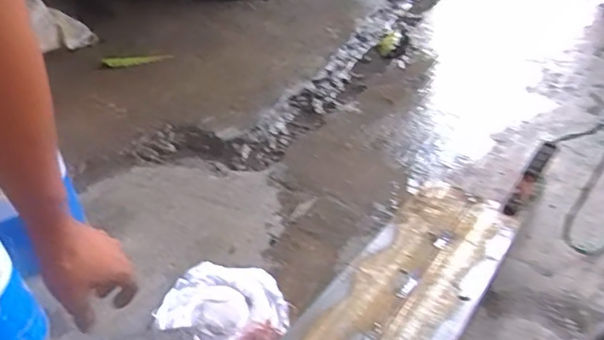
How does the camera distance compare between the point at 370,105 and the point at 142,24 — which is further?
the point at 142,24

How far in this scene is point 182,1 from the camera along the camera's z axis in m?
1.521

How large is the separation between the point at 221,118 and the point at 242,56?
24.9 centimetres

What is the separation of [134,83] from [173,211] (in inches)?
17.94

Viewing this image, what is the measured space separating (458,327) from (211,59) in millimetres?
910

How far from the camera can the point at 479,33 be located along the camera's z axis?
1601 mm

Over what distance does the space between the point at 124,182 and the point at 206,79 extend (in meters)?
0.359

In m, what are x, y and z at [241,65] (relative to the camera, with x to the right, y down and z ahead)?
(-0.139, -0.238, 1.256)

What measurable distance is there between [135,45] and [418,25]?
70.0 cm

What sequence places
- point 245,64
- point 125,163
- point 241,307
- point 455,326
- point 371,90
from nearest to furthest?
point 455,326 → point 241,307 → point 125,163 → point 371,90 → point 245,64

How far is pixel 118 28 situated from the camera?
54.40 inches

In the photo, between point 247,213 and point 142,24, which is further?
point 142,24

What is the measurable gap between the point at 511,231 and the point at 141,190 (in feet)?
1.941

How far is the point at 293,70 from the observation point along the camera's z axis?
47.80 inches

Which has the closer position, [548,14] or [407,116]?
[407,116]

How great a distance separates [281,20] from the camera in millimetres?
1407

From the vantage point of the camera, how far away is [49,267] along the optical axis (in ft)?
1.549

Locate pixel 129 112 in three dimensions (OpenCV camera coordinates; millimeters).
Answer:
(-352, -117, 1125)

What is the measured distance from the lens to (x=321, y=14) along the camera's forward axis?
1411 millimetres

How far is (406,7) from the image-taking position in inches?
59.26

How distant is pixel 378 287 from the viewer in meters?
0.649

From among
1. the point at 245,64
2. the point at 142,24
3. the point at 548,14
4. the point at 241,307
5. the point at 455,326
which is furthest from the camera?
the point at 548,14

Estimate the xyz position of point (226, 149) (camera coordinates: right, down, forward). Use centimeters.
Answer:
(-14.3, -4.0, 104.4)
